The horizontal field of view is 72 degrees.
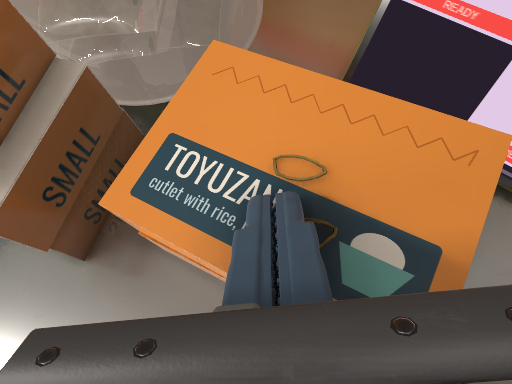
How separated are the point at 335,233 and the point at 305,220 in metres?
0.015

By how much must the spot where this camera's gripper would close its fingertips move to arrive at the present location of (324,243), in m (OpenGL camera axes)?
(0.022, -0.014, 0.003)

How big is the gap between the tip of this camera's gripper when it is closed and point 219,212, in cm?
3.0

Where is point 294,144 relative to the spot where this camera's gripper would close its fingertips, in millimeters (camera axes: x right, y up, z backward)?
(11, 34, -22)

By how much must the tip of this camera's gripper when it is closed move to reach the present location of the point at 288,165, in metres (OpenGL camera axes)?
(0.008, 0.023, -0.017)

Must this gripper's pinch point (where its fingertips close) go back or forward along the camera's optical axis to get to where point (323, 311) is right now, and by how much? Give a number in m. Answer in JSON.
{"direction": "back", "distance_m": 0.091}

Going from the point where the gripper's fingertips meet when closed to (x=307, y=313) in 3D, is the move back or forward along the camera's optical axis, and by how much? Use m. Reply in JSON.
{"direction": "back", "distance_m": 0.091}

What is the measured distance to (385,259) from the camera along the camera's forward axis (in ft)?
0.515

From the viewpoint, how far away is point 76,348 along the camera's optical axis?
73mm

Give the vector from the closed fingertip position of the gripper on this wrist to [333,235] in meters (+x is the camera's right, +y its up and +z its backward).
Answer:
(0.026, -0.010, 0.003)

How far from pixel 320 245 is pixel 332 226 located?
0.034 feet

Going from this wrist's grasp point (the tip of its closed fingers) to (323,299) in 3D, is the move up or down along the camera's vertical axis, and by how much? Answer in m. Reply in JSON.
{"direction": "down", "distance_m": 0.019}

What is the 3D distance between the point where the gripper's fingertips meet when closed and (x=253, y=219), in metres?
0.026

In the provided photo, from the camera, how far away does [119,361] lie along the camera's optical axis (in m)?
0.068

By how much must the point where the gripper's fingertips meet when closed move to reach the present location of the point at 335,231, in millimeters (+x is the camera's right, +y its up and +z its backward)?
(27, -9, 3)

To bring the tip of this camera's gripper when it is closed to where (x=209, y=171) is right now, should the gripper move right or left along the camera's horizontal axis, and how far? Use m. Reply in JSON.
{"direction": "left", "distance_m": 0.034}

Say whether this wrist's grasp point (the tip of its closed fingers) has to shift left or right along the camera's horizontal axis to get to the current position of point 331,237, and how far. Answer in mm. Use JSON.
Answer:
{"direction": "right", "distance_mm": 25}

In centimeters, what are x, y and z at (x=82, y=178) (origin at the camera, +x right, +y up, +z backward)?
(-12.0, 0.9, -24.3)

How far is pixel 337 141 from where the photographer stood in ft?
0.599
